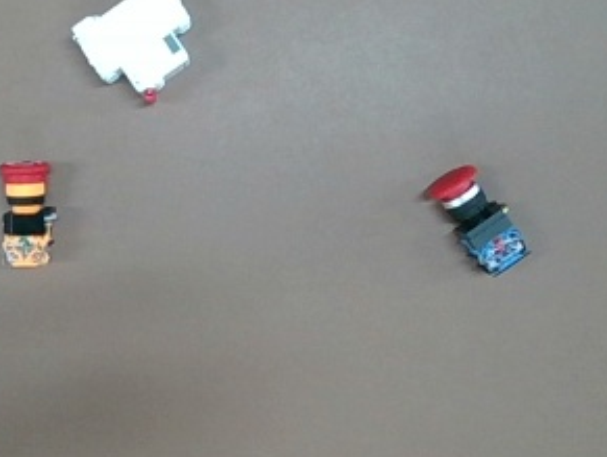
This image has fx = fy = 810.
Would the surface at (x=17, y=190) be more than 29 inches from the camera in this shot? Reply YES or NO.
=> NO.
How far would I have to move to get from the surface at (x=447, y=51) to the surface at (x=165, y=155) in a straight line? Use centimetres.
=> 22.4 centimetres.
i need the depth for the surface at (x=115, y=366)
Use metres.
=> 0.617 metres.
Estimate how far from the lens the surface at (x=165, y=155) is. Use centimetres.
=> 60.7 centimetres.
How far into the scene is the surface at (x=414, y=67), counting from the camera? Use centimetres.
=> 62.3 centimetres.
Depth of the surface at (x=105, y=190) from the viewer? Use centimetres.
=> 60.4 centimetres.
